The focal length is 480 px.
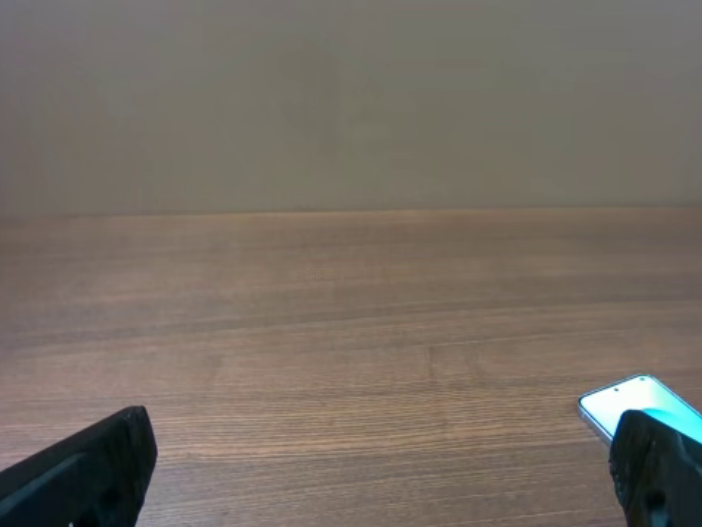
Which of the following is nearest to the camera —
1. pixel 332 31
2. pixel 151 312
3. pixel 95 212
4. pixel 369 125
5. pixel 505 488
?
pixel 505 488

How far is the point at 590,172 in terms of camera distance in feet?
2.00

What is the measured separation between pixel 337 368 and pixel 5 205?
0.51 meters

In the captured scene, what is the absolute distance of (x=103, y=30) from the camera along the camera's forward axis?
52.4 cm

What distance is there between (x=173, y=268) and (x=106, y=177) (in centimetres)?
19.1

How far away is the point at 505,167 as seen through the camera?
60.4 centimetres

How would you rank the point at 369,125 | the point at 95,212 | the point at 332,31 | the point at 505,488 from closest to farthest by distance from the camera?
1. the point at 505,488
2. the point at 332,31
3. the point at 369,125
4. the point at 95,212

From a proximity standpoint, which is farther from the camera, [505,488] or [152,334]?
[152,334]

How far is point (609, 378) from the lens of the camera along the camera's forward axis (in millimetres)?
342

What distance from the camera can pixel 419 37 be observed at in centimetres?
52.8

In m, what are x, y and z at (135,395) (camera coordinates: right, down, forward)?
(-0.150, 0.093, 0.345)

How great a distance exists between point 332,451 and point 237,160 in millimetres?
406

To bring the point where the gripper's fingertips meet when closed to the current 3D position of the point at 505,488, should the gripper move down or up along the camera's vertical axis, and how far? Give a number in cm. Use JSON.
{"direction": "down", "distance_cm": 9.7}

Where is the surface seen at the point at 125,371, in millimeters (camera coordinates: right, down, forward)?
(-168, 80, 368)

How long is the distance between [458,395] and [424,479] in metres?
0.07

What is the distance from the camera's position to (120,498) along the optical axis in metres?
0.09

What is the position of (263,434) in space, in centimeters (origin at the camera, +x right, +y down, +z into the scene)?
(-5.5, 11.0, 31.1)

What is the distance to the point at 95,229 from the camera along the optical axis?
0.59 meters

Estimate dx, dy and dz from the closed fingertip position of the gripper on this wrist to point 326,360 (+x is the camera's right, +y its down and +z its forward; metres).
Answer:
(-0.025, 0.042, 0.277)

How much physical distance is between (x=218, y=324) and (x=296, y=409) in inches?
4.89

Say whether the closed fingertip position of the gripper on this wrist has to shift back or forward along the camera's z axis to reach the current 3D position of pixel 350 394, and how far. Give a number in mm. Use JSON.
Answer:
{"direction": "forward", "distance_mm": 245}

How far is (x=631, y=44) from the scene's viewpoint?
20.88 inches

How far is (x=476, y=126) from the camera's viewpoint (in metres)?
0.58

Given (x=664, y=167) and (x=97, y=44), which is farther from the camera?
(x=664, y=167)

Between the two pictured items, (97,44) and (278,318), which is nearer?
(278,318)

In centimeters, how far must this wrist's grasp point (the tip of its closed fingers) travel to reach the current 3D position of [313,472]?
21.3

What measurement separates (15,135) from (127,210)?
140 millimetres
